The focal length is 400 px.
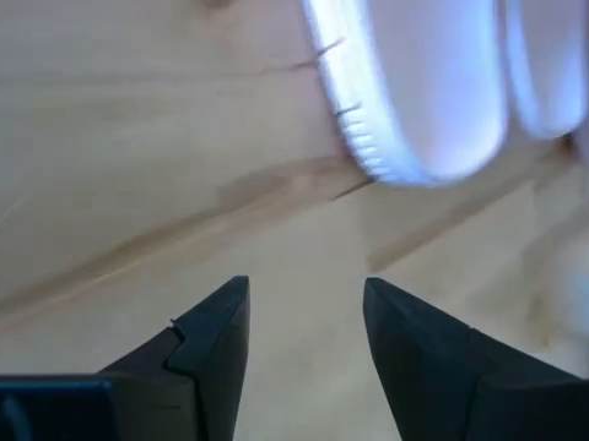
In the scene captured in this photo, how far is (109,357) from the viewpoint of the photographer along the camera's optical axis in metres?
0.13

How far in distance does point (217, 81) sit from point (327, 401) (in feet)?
0.49

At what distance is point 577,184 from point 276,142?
27.5 centimetres

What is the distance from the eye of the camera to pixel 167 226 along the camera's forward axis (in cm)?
13.3

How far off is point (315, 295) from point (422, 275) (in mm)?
73

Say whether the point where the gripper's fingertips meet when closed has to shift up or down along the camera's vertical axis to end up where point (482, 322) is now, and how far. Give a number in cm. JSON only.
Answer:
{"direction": "down", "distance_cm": 4.6}

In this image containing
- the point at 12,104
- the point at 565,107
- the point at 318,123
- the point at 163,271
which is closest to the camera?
the point at 12,104

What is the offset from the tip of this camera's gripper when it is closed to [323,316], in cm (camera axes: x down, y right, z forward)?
(2.3, 0.9, 7.0)

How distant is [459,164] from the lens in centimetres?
17.7

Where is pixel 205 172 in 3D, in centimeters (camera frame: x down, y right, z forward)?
(-1.7, -3.1, 13.8)

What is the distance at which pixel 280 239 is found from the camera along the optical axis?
16.0 centimetres

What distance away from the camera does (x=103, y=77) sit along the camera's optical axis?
11.6 centimetres

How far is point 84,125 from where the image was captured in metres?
0.11

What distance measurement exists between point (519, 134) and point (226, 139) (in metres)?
0.20

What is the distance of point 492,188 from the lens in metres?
0.25

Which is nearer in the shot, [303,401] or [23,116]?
[23,116]

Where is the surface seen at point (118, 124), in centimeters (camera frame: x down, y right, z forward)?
(-3.0, -5.4, 12.0)

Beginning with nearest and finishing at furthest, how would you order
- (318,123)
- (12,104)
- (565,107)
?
(12,104) < (318,123) < (565,107)

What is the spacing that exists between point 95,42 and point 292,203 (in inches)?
3.47

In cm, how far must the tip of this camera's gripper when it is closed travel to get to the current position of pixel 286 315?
6.2

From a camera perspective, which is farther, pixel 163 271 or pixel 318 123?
pixel 318 123

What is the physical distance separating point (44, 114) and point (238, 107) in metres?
0.06

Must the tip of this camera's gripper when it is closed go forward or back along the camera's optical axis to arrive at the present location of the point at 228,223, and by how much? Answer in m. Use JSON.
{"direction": "forward", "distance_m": 0.036}

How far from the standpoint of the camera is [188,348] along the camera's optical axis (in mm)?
65

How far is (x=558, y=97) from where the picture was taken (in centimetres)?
23.9

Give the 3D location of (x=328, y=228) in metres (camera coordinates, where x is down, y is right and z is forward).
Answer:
(0.004, 0.014, 0.175)
